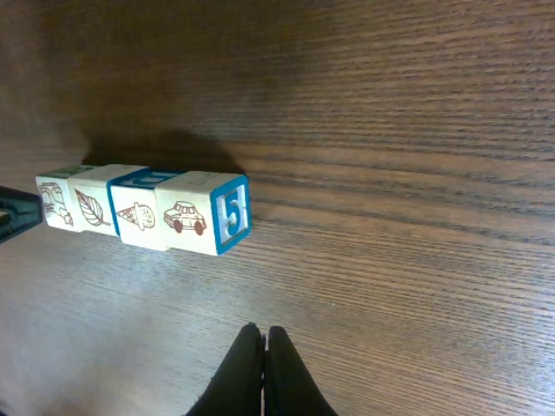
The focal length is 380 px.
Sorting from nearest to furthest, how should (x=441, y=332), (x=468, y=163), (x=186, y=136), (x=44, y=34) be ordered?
(x=468, y=163) → (x=441, y=332) → (x=186, y=136) → (x=44, y=34)

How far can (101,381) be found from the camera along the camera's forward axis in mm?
306

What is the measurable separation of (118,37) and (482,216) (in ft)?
0.60

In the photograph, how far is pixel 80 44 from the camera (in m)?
0.20

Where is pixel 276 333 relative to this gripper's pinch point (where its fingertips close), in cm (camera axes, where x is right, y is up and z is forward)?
(0.4, 0.5, -0.8)

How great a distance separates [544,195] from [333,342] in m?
0.11

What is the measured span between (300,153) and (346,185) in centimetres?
2.4

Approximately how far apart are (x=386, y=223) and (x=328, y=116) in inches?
1.93

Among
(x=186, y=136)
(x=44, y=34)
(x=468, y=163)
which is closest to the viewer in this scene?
(x=468, y=163)

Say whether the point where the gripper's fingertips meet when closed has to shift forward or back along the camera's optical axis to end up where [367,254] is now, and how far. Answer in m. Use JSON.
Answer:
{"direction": "forward", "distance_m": 0.067}

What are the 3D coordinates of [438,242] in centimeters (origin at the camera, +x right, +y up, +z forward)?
(6.2, -1.3, 14.7)

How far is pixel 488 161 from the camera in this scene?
13.1 cm

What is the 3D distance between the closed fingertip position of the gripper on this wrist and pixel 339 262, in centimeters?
8.1

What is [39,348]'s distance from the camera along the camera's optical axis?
0.34 meters

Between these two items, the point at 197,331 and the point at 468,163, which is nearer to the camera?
the point at 468,163

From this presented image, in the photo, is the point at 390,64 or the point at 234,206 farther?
the point at 234,206

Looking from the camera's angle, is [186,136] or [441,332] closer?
[441,332]

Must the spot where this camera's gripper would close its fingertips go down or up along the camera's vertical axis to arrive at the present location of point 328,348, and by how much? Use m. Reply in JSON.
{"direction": "down", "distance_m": 0.035}

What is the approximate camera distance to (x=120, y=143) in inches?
8.11

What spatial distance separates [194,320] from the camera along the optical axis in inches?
8.92

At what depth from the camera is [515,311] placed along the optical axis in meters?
0.14

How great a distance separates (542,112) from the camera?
0.395 ft

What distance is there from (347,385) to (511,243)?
10.5 centimetres

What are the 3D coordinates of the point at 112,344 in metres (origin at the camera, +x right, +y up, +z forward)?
(-0.125, -0.104, 0.279)

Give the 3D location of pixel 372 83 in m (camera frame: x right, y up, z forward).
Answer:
(0.035, 0.046, 0.139)

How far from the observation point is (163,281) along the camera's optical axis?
0.23 m

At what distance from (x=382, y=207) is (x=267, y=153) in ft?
0.18
